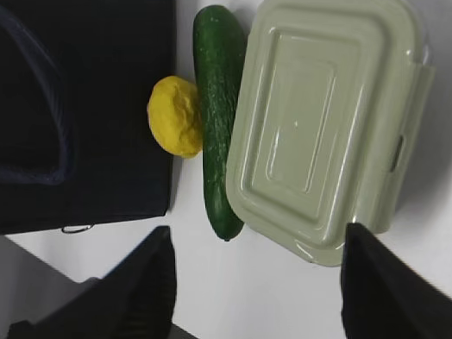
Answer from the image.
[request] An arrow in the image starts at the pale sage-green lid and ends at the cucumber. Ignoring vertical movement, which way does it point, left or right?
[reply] left
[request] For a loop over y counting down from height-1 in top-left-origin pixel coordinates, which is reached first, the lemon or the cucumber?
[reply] the lemon
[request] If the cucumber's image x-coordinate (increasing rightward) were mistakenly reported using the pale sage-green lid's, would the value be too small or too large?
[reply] too large
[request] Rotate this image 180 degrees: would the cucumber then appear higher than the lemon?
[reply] no
